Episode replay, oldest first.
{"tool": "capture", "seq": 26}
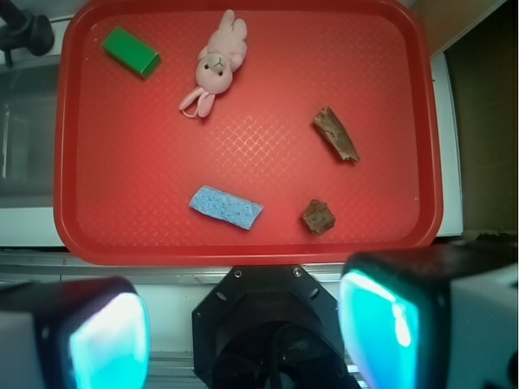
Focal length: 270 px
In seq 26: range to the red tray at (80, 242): 0.266 metres
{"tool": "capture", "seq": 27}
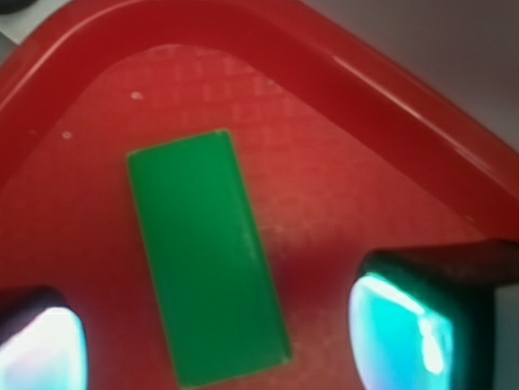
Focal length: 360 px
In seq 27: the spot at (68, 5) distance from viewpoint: 0.091 metres
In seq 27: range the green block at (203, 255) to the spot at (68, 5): 0.079 metres
